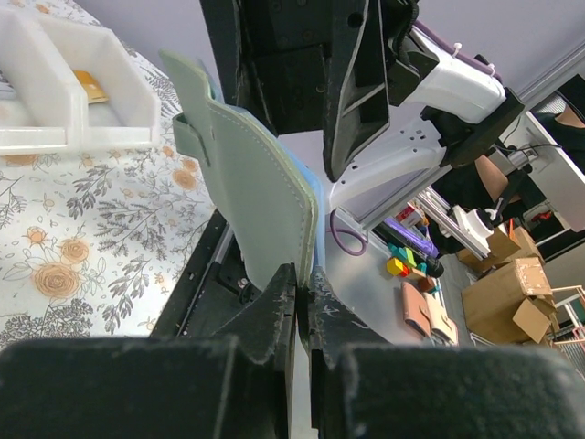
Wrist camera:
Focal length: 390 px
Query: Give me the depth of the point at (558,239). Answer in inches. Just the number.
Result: 170.6
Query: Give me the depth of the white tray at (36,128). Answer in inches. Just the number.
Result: 17.1
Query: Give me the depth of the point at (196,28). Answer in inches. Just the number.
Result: 29.0
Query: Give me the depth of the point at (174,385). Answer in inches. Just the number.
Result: 1.3
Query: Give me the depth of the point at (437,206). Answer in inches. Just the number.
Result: 54.1
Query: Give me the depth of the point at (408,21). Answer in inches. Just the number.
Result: 11.9
